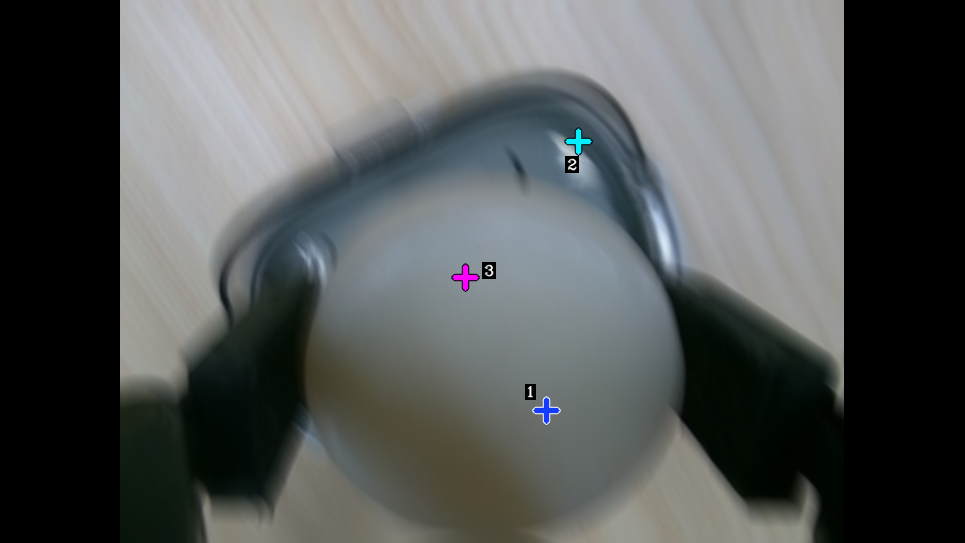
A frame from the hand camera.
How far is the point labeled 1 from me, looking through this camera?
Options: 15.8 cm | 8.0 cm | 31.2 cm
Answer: 8.0 cm
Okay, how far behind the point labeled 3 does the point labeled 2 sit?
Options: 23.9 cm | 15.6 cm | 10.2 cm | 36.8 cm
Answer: 10.2 cm
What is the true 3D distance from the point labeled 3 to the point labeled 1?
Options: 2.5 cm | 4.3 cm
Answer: 2.5 cm
